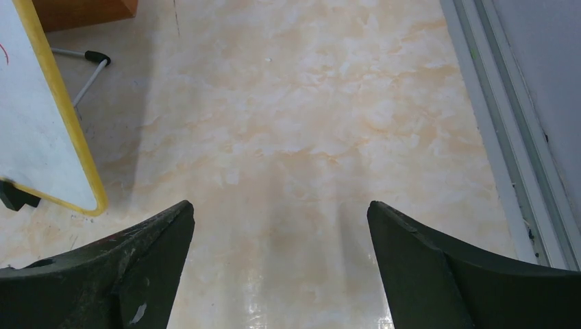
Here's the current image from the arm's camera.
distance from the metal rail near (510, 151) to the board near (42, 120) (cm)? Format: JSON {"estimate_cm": 34.3}
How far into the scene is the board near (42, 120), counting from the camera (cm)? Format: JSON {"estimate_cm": 18.5}
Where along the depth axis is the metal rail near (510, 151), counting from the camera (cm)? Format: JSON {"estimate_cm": 24.0}
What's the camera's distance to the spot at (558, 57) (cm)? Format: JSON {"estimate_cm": 25.4}
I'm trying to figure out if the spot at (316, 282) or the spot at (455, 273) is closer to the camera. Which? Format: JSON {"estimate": "spot at (455, 273)"}
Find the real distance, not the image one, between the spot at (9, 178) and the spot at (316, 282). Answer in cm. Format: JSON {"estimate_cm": 26.9}
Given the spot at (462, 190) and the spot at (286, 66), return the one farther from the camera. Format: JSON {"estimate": "spot at (286, 66)"}
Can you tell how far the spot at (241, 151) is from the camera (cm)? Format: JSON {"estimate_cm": 26.1}
